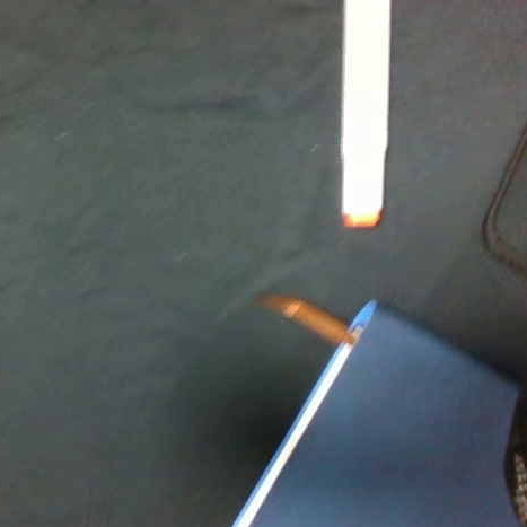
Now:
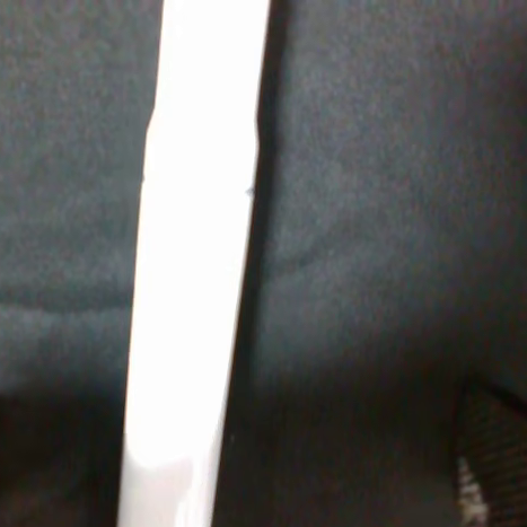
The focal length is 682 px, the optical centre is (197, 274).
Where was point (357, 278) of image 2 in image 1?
out of view
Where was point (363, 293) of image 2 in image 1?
out of view
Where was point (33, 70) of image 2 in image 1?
out of view
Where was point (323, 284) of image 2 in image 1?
out of view
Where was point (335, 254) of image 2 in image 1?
out of view
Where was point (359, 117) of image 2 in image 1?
out of view
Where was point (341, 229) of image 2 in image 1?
out of view
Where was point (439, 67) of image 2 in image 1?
out of view
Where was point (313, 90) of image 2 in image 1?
out of view
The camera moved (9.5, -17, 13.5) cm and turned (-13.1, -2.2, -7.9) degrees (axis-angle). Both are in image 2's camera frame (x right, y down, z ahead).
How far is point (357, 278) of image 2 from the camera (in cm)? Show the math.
Same point in image 1: out of view, so can't triangulate
Depth ≈ 11.6 cm
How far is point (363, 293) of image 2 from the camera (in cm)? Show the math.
Same point in image 1: out of view, so can't triangulate
Depth ≈ 11.7 cm
